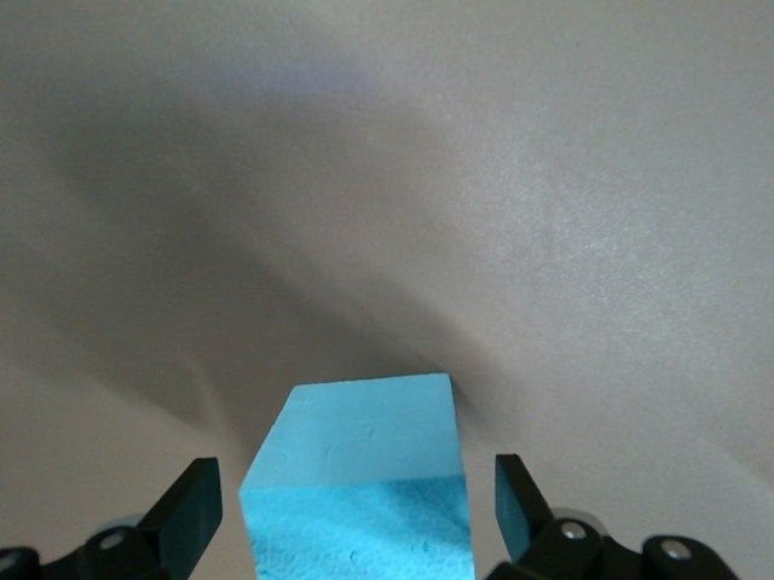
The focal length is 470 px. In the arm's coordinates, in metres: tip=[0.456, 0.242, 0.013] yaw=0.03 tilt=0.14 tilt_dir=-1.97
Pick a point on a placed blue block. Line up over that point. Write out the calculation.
Placed blue block: pixel (353, 489)
Going straight down, the gripper lands at: (358, 462)
Error right in the picture: about 0.005 m
Error up in the picture: about 0.021 m, after correcting for the viewing angle (in raw pixels, the point is below the landing spot)
Picture right, in the arm's axes = (cos(yaw), sin(yaw)) = (cos(0.03), sin(0.03)) = (1.000, 0.030)
Picture up, in the arm's axes = (-sin(yaw), cos(yaw)) = (-0.030, 1.000)
Move = error right * picture right + error up * picture up = 0.005 * (1.000, 0.030) + 0.021 * (-0.030, 1.000) = (0.004, 0.021) m
Target = tip + move = (0.456, 0.242) + (0.004, 0.021) = (0.460, 0.263) m
Length of the move = sqrt(0.004^2 + 0.021^2) = 0.021 m
Lined up before the move (within 0.02 m)? 0.021 >= 0.02, so no
